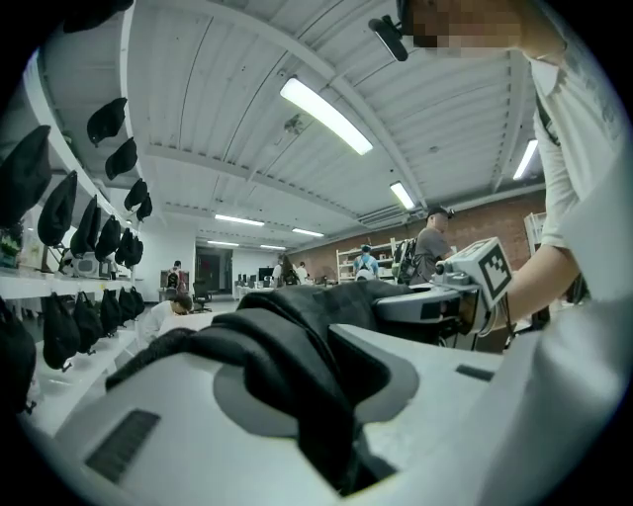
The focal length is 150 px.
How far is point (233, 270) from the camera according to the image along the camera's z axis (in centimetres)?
454.7

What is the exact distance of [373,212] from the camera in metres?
3.90

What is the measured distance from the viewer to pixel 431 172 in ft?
7.30

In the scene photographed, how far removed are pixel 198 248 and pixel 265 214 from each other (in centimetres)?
254.5

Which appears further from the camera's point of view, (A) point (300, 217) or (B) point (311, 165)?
(A) point (300, 217)

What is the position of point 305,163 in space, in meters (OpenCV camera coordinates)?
(-0.165, -1.450, 2.201)

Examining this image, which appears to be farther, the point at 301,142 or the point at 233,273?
the point at 233,273

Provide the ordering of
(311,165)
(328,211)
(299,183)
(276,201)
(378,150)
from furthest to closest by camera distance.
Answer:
(328,211) → (276,201) → (299,183) → (311,165) → (378,150)

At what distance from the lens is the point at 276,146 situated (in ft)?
4.99

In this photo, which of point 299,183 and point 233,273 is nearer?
point 299,183

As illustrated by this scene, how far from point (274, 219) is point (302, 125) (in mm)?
3257

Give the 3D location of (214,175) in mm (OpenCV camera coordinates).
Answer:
(-1793, -1379, 2176)

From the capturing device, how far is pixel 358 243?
170.93 inches

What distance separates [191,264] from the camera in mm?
3582

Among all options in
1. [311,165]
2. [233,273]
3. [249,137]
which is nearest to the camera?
[249,137]

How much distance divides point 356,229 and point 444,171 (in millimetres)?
2662

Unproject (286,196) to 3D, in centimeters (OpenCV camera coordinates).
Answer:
(-59.8, -117.4, 293.8)

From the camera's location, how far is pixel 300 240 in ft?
15.87

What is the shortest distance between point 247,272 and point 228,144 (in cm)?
407.5

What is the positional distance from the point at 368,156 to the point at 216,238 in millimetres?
4664

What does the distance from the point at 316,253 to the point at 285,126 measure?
4082 millimetres

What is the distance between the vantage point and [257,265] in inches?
198.89

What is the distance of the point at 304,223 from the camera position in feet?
14.46
